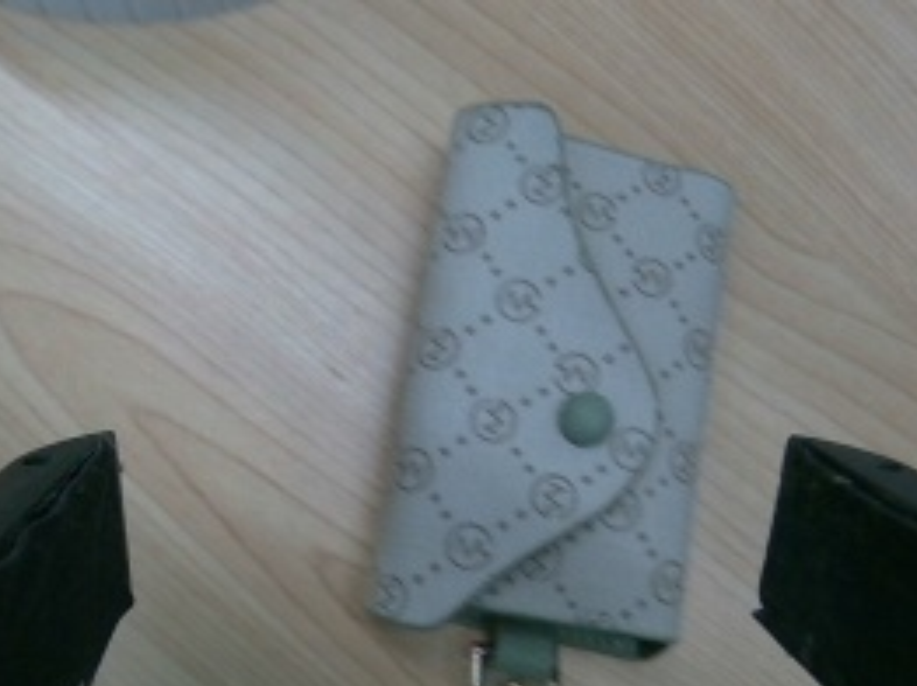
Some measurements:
Query: Would the grey monogrammed snap pouch @ (554, 390) make it through a 3 cm-wide passage? Reply YES or NO.
Result: NO
Query: Check the length of the grey monogrammed snap pouch @ (554, 390).
Result: The maximum extent of the grey monogrammed snap pouch @ (554, 390) is roughly 9.8 cm.
